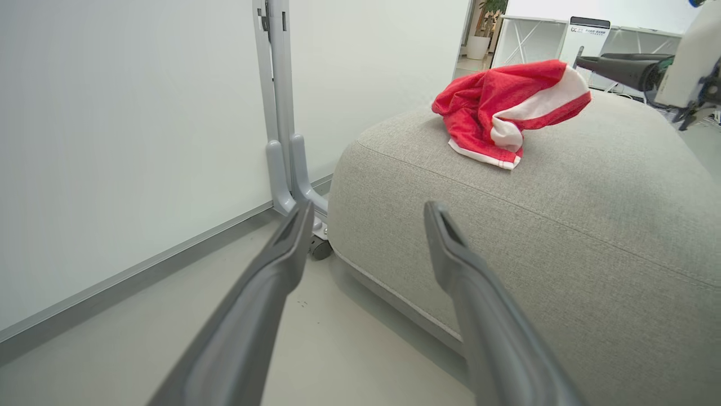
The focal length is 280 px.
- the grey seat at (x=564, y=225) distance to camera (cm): 28.0
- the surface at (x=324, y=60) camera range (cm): 64.9
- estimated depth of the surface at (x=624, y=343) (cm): 24.8
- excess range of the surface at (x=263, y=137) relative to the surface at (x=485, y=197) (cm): 28.6
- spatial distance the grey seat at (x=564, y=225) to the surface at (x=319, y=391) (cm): 39.8
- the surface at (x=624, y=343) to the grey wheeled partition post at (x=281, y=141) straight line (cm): 64.8
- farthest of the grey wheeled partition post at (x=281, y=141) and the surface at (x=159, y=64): grey wheeled partition post at (x=281, y=141)
